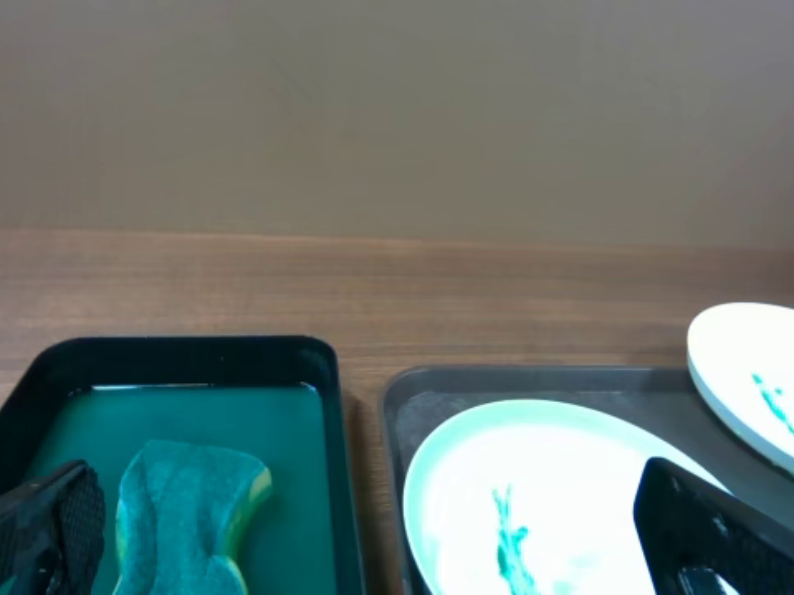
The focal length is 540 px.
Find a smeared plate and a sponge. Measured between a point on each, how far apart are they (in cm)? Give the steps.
Smeared plate: at (528, 465), depth ≈ 32.7 cm
Sponge: at (194, 488), depth ≈ 26.2 cm
Difference across the image ≈ 18.3 cm
Depth difference = 32.7 − 26.2 = 6.5 cm
Distance = √(difference across the image² + depth difference²) = √(18.3² + 6.5²) = 19.4 cm
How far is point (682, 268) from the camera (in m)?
0.61
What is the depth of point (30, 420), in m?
0.31
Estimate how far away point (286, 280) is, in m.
0.52
